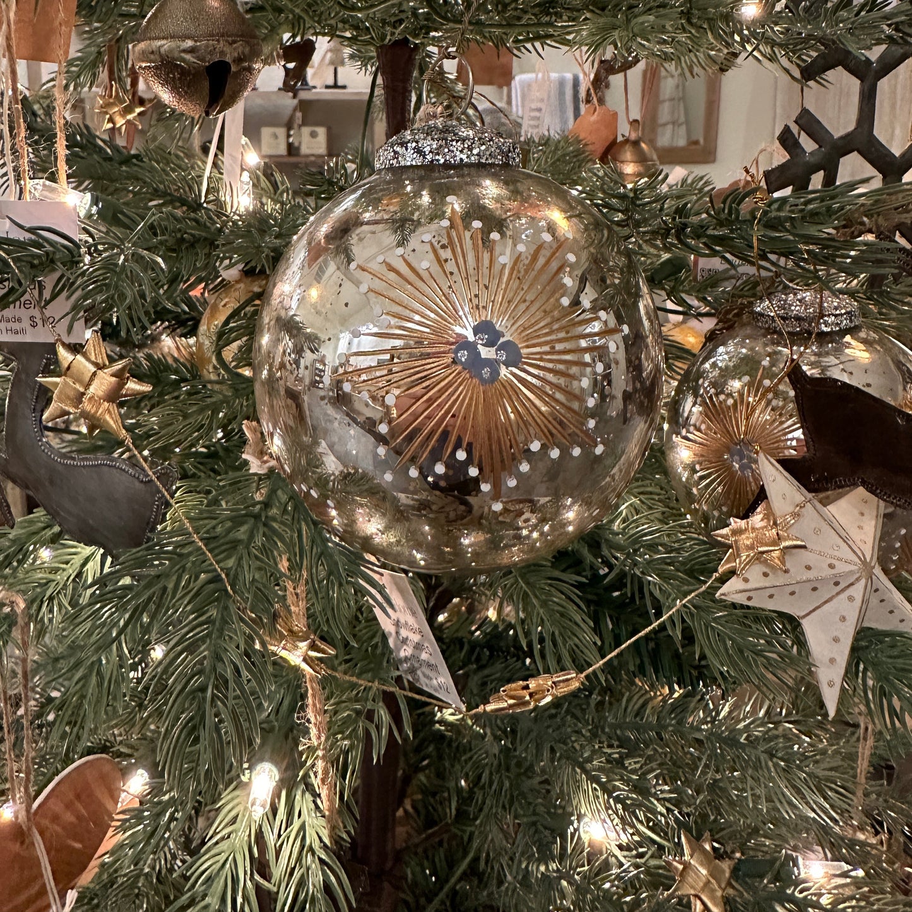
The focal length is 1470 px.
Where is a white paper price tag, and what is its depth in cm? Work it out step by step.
Position in the image: (414, 639)
Edges: (377, 570), (458, 709)
Size in pixels = √((458 - 377)² + (709 - 570)²) = 161 px
True size ≈ 4.8 cm
Distance from the camera = focal length · true size / size in pixels = 1470 · 4.8 / 161 = 43.8 cm
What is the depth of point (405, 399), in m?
0.338
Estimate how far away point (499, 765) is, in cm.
50.8
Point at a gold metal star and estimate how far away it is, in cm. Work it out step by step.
Position in the image: (91, 387)
Edges: (57, 360), (126, 432)
Size in pixels = √((126 - 57)² + (432 - 360)²) = 100 px
True size ≈ 2.8 cm
Distance from the camera = focal length · true size / size in pixels = 1470 · 2.8 / 100 = 41.2 cm
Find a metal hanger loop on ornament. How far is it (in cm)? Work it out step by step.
Position in the image: (469, 84)
Edges: (438, 52), (465, 112)
Size in pixels = √((465 - 438)² + (112 - 52)²) = 66 px
True size ≈ 1.7 cm
Distance from the camera = focal length · true size / size in pixels = 1470 · 1.7 / 66 = 37.9 cm
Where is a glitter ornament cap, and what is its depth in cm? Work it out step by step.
Position in the image: (447, 147)
Edges: (377, 151), (518, 145)
Size in pixels = √((518 - 377)² + (151 - 145)²) = 141 px
True size ≈ 3.5 cm
Distance from the camera = focal length · true size / size in pixels = 1470 · 3.5 / 141 = 36.5 cm
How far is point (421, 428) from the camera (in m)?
0.338
